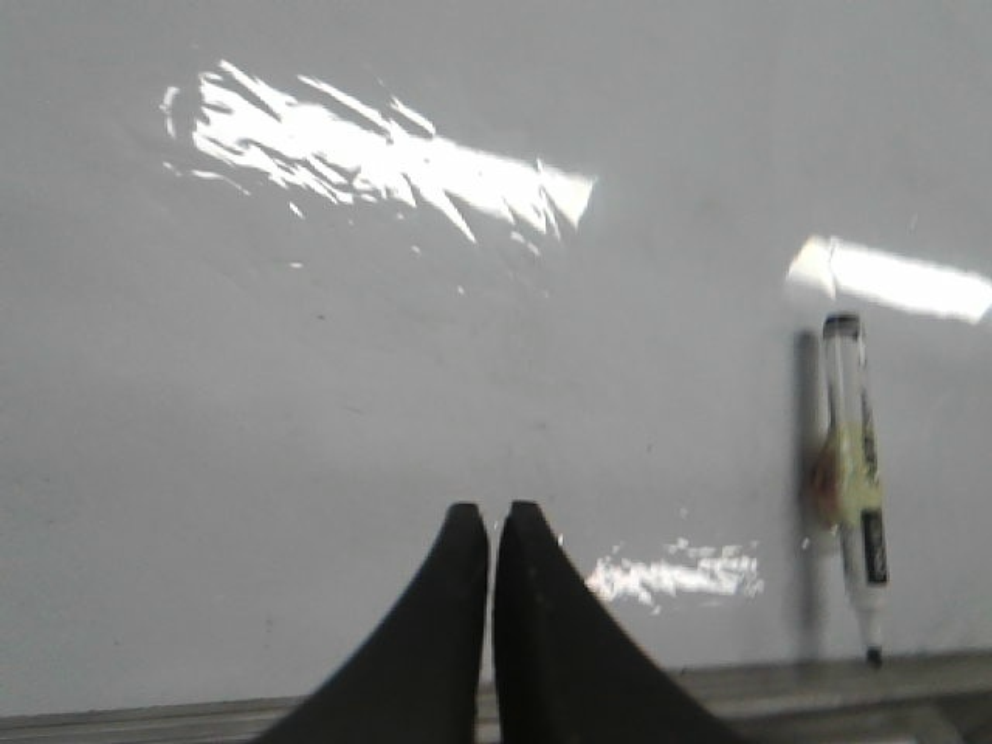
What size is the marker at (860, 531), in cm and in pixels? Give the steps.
Physical span ≈ 14.3 cm
Opposite edges: (842, 313), (872, 665)
Span in the image = √((872 − 842)² + (665 − 313)²) = 353 px
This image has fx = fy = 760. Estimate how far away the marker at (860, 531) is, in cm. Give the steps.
Distance from the camera = focal length × physical span ÷ span in the image = 760 × 14.3 ÷ 353 = 30.8 cm
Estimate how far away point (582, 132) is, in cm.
27.7
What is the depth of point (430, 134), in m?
0.25
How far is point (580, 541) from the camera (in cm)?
25.7
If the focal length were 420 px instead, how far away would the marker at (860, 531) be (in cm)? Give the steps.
Distance from the camera = focal length × physical span ÷ span in the image = 420 × 14.3 ÷ 353 = 17.0 cm
